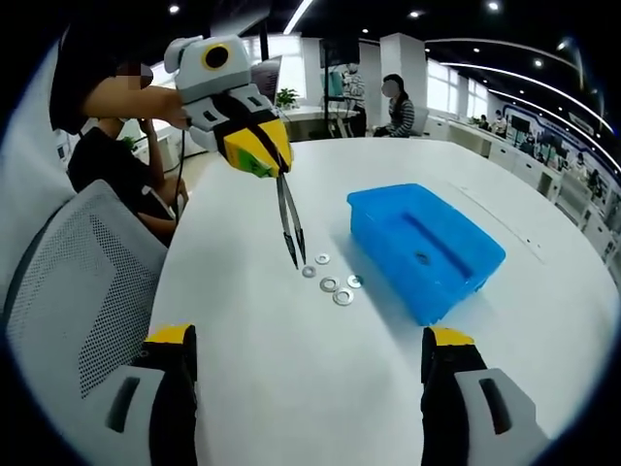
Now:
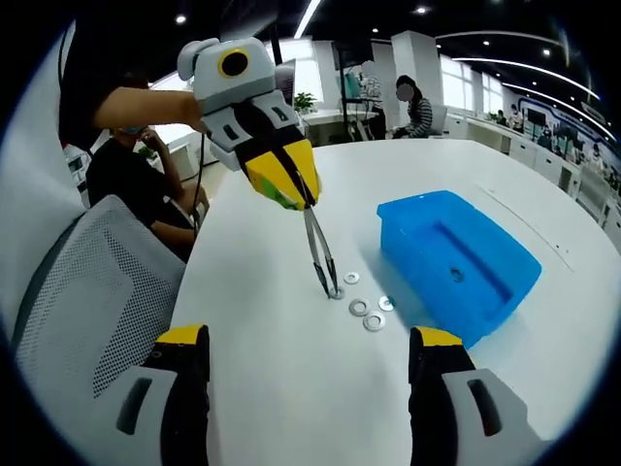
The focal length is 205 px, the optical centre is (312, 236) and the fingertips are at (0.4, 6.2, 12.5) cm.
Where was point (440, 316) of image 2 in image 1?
[406, 293]
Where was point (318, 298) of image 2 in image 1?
[290, 277]
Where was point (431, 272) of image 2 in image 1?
[398, 255]
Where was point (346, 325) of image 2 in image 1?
[317, 301]
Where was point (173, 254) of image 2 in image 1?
[155, 238]
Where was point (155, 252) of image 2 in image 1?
[138, 236]
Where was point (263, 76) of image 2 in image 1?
[241, 69]
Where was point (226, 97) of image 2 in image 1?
[207, 87]
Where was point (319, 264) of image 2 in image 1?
[288, 233]
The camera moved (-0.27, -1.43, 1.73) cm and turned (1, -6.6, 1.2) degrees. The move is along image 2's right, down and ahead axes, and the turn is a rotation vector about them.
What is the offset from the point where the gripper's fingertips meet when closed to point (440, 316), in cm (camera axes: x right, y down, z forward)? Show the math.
In image 1: (406, 293)
Lens distortion: too large to triangulate
Depth ≈ 14.1 cm
Right of the camera ≈ 10.9 cm
Down from the camera ≈ 6.8 cm
Offset = (right, down, depth) - fingertips = (10.9, 6.8, 14.1) - (0.4, 6.2, 12.5) = (10.5, 0.6, 1.6) cm
Between the fingers? no
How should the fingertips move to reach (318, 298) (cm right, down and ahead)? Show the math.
In image 1: (290, 277)
Lens distortion: too large to triangulate
Depth ≈ 19.4 cm
Right of the camera = (x - centre x) × depth / focal length = (318 - 312) × 19.4 / 205 = 0.6 cm
Down from the camera = (y - centre y) × depth / focal length = (298 - 236) × 19.4 / 205 = 5.9 cm
Offset = (right, down, depth) - fingertips = (0.6, 5.9, 19.4) - (0.4, 6.2, 12.5) = (0.2, -0.3, 6.9) cm
Between the fingers? no
